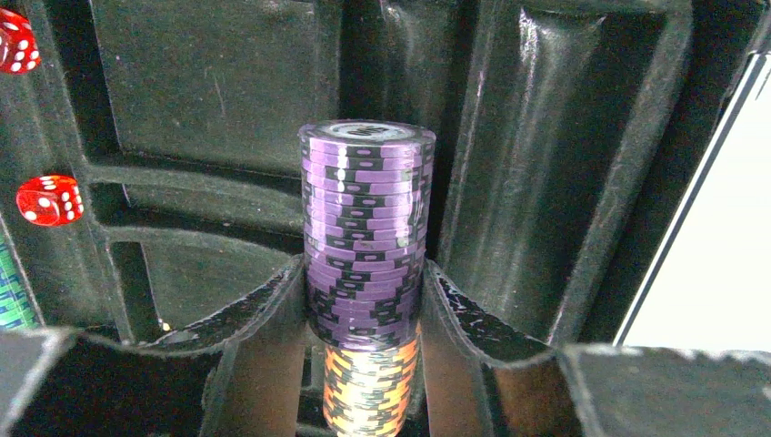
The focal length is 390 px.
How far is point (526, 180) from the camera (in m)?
0.142
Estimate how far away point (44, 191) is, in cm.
16.7
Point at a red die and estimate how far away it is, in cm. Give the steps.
Position in the image: (49, 202)
Edges: (44, 176), (54, 226)
Apparent size = √((54 − 44)² + (226 − 176)²) = 51 px
Physical size ≈ 2.3 cm
Depth = focal length × physical size ÷ apparent size = 390 × 2.3 ÷ 51 = 17.6 cm
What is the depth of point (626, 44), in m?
0.107
